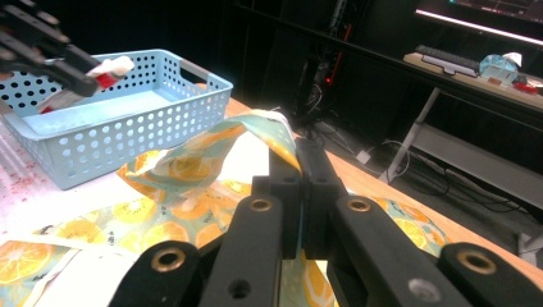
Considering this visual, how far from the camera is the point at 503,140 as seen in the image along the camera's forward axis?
1354mm

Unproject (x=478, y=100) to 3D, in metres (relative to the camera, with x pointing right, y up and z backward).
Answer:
(0.657, 0.168, -0.875)

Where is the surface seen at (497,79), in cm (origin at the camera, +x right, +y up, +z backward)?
(83.3, 27.0, -101.5)

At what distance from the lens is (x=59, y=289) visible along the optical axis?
241 millimetres

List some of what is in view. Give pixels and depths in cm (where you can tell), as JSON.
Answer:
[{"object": "fabric strip", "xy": [268, 131]}, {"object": "tube", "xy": [110, 67], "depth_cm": 27.4}, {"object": "basket", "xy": [115, 122], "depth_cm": 32.9}]

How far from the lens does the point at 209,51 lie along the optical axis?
1570 millimetres

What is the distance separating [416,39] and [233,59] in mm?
1082

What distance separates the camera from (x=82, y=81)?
0.261 m

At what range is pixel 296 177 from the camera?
0.283 ft

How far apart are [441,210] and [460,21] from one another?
946 millimetres

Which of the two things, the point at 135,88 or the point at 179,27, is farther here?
the point at 179,27

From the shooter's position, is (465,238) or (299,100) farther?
(299,100)

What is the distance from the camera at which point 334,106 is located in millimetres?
2077

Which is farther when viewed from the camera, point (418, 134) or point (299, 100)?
point (299, 100)

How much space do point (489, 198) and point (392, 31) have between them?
3.896ft

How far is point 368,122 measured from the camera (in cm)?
182.2

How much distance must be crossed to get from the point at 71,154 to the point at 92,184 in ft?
0.172

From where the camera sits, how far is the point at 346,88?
1.951 m
